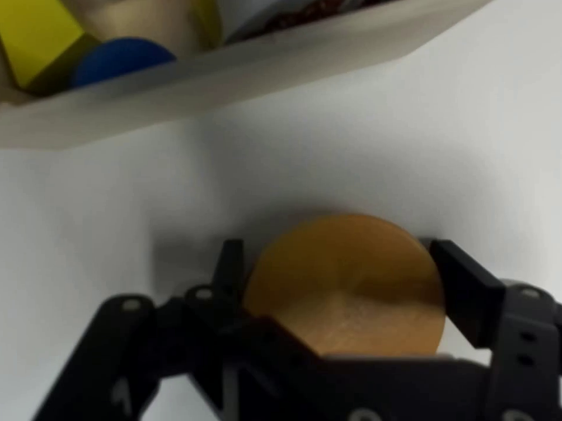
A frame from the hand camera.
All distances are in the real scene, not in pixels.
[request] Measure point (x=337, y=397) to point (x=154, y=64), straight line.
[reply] 0.097m
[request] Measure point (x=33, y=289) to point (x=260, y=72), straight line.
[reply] 0.124m
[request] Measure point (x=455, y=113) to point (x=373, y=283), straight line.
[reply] 0.071m
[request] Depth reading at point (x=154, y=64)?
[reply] 0.119m
